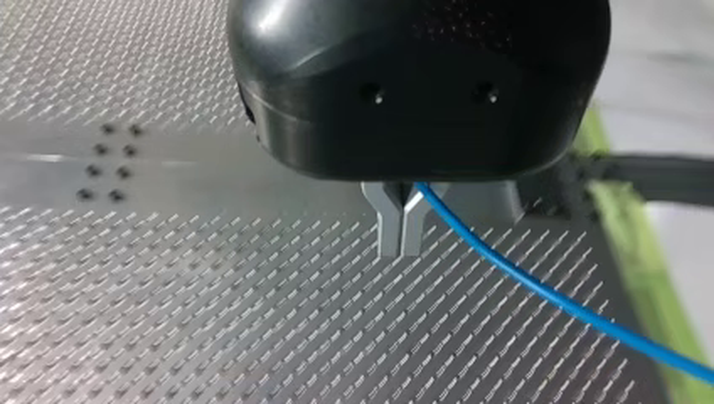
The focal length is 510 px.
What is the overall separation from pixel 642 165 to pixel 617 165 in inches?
1.27

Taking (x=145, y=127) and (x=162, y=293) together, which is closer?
(x=162, y=293)

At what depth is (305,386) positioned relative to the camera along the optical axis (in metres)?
0.426

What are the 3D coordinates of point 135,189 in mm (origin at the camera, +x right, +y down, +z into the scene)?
(-231, -29, 522)

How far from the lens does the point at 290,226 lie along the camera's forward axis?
0.514 meters

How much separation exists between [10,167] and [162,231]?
0.179 m

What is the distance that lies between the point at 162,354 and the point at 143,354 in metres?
0.015

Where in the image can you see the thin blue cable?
(541, 292)

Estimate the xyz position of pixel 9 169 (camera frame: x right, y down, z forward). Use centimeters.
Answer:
(-35.9, -5.0, 52.1)

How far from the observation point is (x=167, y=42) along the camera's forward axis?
652 millimetres

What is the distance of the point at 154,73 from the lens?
618 millimetres

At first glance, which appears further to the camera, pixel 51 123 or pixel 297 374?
pixel 51 123

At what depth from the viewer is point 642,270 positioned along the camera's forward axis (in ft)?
1.725

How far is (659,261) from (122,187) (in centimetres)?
55.8

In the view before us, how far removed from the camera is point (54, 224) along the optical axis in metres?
0.490

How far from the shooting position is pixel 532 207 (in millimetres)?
551

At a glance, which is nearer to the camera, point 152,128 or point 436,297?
point 436,297

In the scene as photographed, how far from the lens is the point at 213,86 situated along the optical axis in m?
0.615
